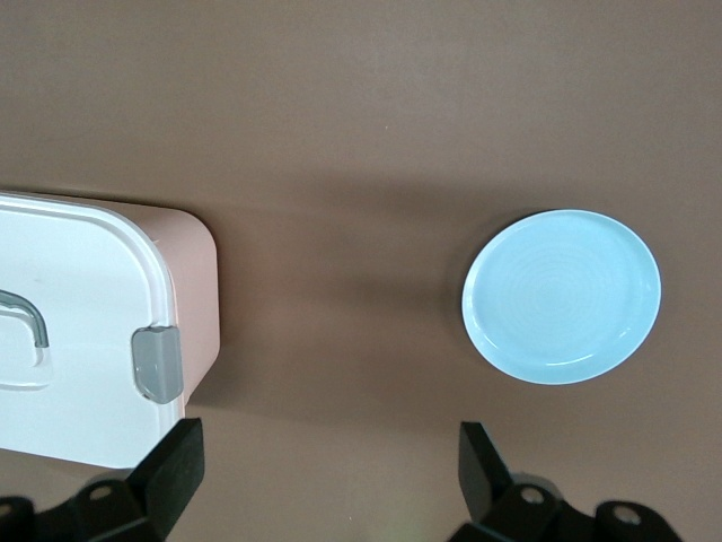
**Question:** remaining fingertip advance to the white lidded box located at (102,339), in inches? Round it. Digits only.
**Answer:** 7

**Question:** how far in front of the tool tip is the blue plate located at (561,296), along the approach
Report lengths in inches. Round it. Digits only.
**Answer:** 11

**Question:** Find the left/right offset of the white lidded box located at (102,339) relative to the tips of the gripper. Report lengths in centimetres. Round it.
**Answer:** 20 to the left

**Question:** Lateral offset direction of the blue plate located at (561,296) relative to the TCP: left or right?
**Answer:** right

